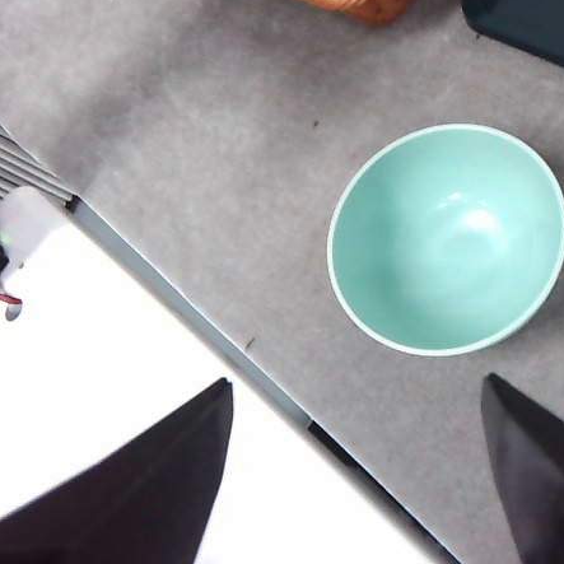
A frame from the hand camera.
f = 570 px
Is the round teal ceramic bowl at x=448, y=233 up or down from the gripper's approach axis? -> Down.
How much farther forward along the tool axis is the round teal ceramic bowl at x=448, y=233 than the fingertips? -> ~20.8 centimetres.
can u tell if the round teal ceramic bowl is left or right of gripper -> Right.
